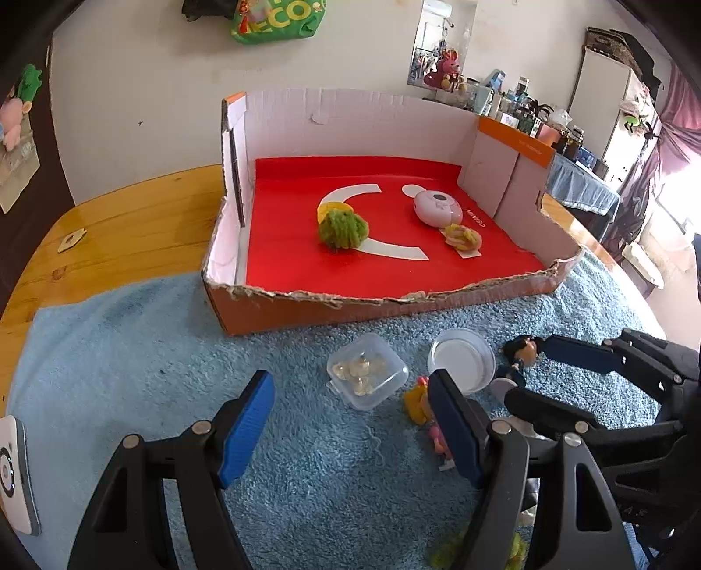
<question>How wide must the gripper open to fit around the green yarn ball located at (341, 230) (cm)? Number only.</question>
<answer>3.7</answer>
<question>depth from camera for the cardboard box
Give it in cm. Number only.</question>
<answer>23.7</answer>
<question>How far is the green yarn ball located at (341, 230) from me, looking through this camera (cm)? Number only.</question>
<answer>18.4</answer>
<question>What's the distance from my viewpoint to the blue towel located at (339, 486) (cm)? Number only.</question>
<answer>10.2</answer>
